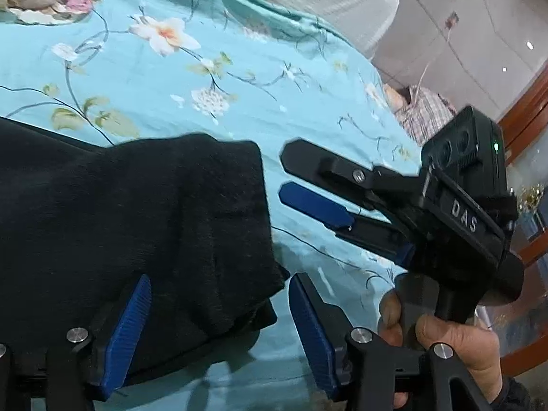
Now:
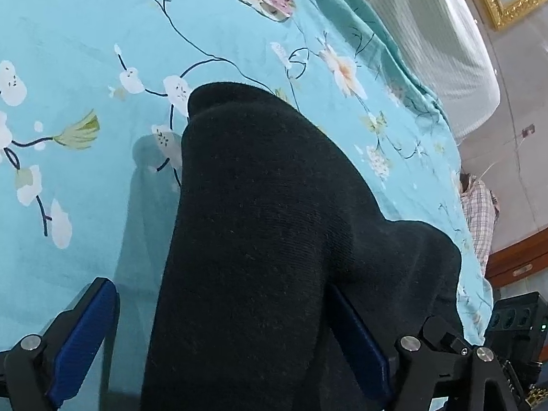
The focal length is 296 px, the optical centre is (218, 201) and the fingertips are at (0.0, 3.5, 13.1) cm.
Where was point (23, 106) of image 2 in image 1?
out of view
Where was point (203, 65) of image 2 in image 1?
out of view
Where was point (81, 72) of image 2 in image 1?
out of view
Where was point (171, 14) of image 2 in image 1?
out of view
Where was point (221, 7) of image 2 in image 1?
[1, 41]
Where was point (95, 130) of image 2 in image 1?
out of view
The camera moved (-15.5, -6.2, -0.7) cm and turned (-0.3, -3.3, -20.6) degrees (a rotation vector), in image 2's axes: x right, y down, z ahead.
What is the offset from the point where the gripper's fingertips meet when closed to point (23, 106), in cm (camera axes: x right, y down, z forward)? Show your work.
Same point in image 1: out of view, so can't triangulate
Depth by eye ~ 11.5 cm
Right of the camera ~ -9.5 cm
Down from the camera ~ -4.6 cm
Offset = (right, down, depth) - fingertips = (-9.5, -4.6, 11.5) - (0.0, 3.5, 13.1) = (-9.5, -8.1, -1.6) cm
Between the fingers? no
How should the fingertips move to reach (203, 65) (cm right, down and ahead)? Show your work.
Same point in image 1: out of view, so can't triangulate
Depth by eye ~ 20.4 cm
Right of the camera ~ -1.2 cm
Down from the camera ~ -10.1 cm
Offset = (right, down, depth) - fingertips = (-1.2, -10.1, 20.4) - (0.0, 3.5, 13.1) = (-1.2, -13.6, 7.3) cm
Between the fingers? no
